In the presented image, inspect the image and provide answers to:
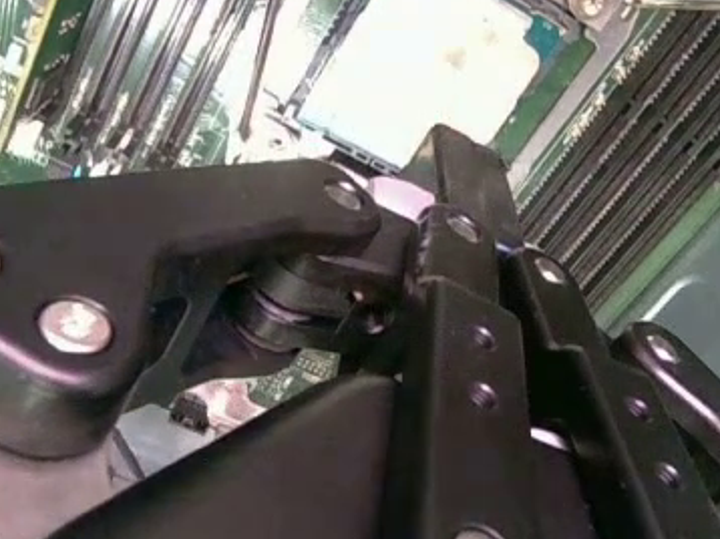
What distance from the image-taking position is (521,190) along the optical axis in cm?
21.4

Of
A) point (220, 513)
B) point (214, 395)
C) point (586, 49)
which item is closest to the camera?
point (220, 513)

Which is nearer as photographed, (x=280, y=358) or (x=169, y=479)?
(x=169, y=479)

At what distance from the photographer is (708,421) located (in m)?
0.108

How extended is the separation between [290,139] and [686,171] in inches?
4.16

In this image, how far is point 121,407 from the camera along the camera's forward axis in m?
0.073

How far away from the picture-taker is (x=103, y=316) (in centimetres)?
7.2

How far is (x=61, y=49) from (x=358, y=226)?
0.355 feet

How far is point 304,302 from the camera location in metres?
0.109

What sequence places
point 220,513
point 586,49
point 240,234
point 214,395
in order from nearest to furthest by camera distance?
point 220,513 < point 240,234 < point 586,49 < point 214,395

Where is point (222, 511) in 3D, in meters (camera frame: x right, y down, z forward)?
(-0.011, 0.019, 0.065)

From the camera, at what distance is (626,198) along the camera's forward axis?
0.211 meters

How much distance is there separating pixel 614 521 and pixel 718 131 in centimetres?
15.0

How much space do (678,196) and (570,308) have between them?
0.354 ft

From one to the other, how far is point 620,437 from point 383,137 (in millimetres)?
126

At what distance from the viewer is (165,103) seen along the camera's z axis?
203 millimetres

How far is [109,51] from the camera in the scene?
0.638 ft

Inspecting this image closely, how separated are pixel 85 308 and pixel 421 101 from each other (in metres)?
0.135

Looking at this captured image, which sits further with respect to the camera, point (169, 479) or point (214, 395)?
point (214, 395)

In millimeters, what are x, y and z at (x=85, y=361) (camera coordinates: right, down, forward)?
(-23, 7, 67)

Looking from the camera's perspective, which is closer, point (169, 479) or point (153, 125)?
point (169, 479)

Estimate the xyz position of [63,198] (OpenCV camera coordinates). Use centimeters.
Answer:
(-3.1, -0.7, 8.3)

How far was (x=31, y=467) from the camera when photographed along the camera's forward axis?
2.70 inches
